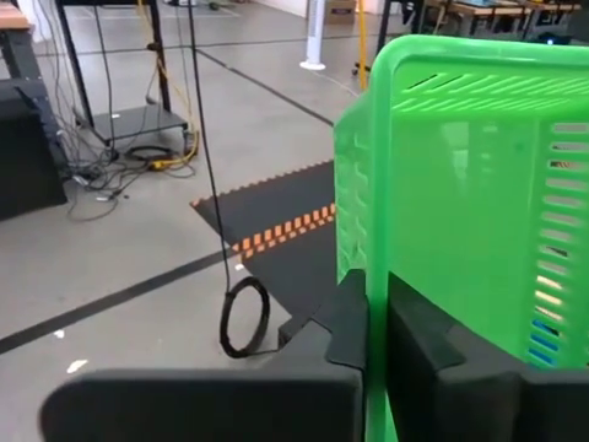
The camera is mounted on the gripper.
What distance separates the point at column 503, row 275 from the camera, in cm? 19.1
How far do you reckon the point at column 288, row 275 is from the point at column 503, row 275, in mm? 1651
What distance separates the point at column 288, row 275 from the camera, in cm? 182.2
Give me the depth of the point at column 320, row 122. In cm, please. 332.0
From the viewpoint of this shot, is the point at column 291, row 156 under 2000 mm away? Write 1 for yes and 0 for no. 0
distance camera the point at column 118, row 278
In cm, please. 179.7
